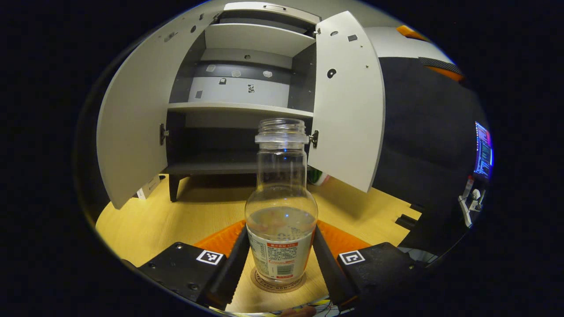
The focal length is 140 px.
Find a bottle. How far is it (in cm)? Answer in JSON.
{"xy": [281, 207], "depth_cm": 10.0}
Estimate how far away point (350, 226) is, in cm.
33.9
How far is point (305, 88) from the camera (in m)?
0.494
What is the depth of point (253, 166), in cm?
43.6
